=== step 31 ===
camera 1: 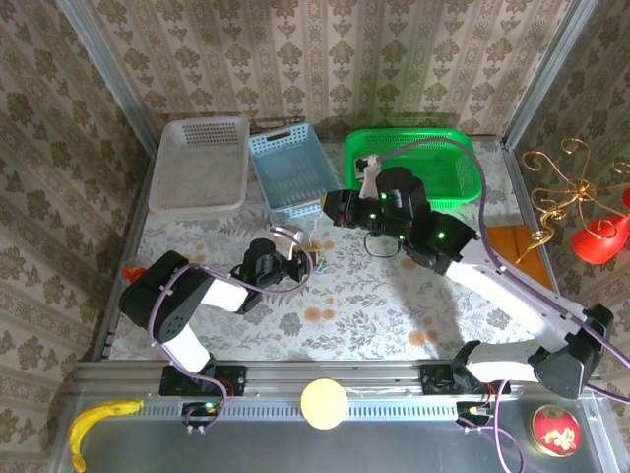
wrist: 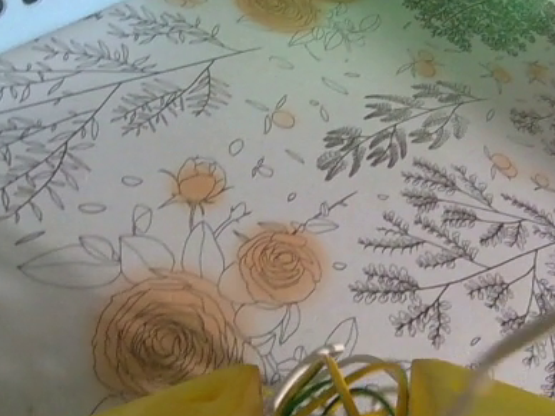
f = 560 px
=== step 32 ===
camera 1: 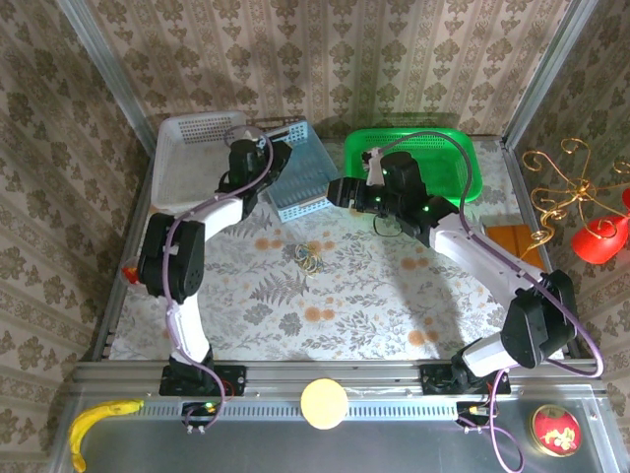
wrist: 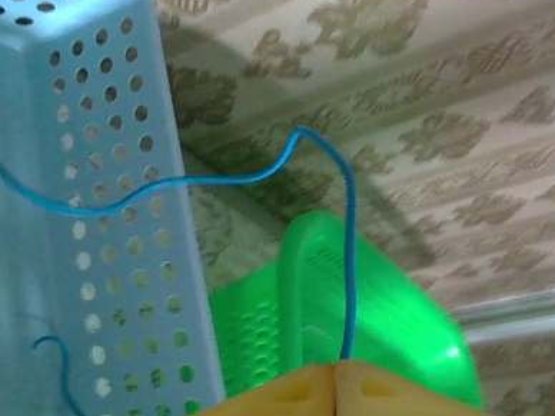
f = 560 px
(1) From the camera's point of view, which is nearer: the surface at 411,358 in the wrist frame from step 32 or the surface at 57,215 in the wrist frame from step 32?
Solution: surface at 57,215 in the wrist frame from step 32
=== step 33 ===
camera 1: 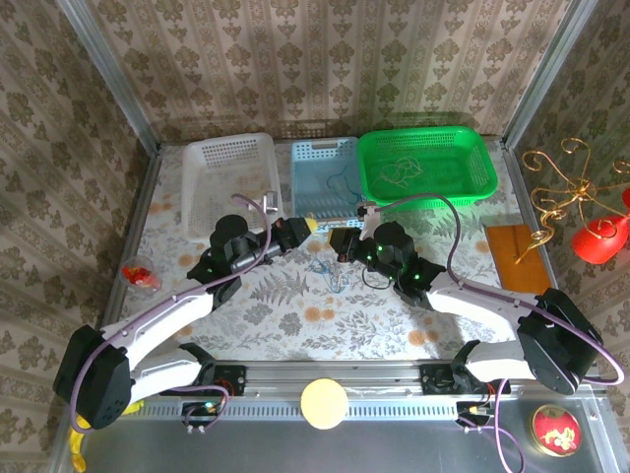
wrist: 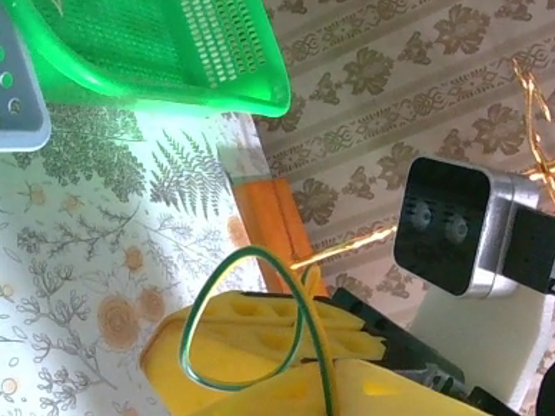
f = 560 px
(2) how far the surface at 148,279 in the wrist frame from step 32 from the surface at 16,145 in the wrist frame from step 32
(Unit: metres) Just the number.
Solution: 0.098
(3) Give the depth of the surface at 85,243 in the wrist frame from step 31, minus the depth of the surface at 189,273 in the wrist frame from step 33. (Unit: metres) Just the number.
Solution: -0.343
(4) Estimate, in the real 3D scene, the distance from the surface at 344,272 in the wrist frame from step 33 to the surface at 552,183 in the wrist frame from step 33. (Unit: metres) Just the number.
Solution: 0.320
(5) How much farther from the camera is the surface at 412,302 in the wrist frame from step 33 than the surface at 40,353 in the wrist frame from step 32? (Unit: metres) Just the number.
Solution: 0.470
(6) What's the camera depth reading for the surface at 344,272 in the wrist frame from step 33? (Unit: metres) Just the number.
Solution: 0.773
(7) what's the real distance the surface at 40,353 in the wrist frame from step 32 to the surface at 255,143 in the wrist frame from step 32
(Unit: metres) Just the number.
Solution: 0.225
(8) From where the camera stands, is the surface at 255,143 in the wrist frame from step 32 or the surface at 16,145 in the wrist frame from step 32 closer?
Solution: surface at 16,145 in the wrist frame from step 32
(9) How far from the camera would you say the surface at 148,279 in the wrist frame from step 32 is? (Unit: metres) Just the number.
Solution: 0.248
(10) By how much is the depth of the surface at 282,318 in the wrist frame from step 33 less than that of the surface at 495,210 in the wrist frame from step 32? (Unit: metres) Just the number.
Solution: 0.372
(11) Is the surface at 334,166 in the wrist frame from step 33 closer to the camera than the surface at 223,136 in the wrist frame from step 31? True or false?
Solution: false
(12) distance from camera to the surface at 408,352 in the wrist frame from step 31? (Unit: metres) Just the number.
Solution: 0.170
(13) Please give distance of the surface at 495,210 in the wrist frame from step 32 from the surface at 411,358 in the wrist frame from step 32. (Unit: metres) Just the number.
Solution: 0.181
